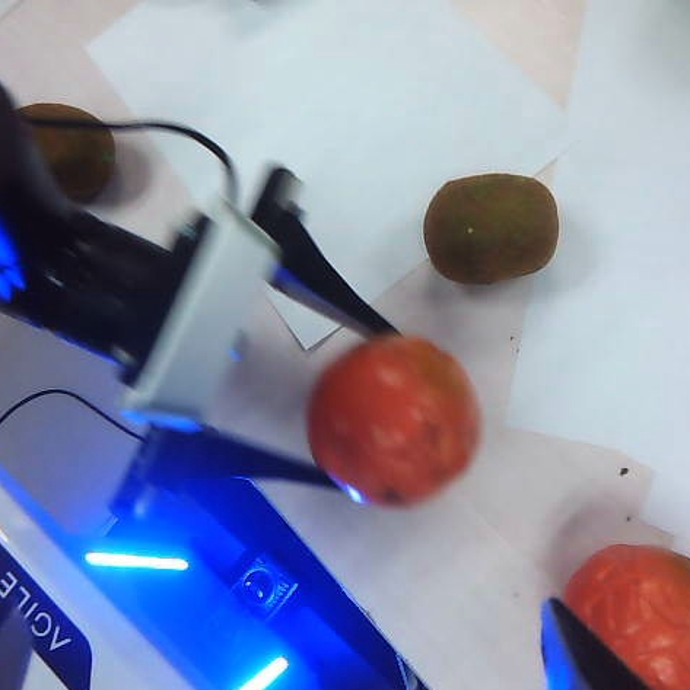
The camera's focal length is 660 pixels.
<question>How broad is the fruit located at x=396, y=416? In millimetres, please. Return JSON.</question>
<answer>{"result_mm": 73}</answer>
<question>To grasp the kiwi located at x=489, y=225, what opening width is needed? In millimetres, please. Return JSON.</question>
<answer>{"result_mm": 70}</answer>
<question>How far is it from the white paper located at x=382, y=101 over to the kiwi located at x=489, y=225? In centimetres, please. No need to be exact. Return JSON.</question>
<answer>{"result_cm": 14}</answer>
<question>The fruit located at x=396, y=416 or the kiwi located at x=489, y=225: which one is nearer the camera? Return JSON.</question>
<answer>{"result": "fruit"}</answer>
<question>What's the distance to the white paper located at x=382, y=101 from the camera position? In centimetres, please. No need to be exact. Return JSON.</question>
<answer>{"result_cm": 43}</answer>
